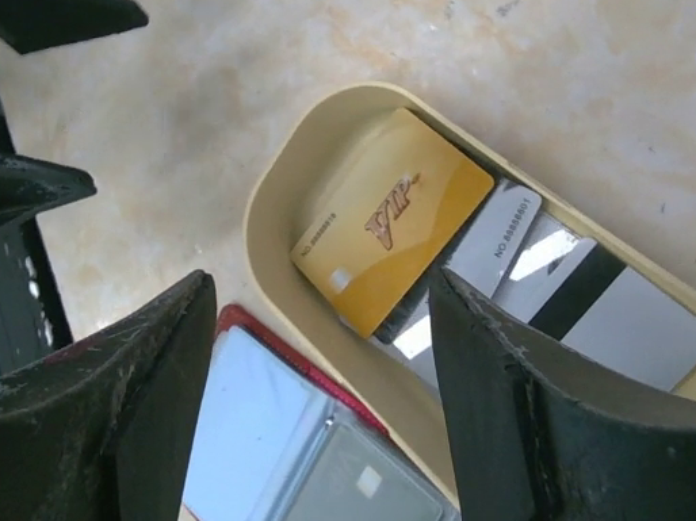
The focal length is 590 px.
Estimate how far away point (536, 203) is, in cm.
21.8
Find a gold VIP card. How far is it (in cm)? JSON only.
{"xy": [406, 196], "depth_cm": 24.3}
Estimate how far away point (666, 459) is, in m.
0.05
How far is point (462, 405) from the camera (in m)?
0.11
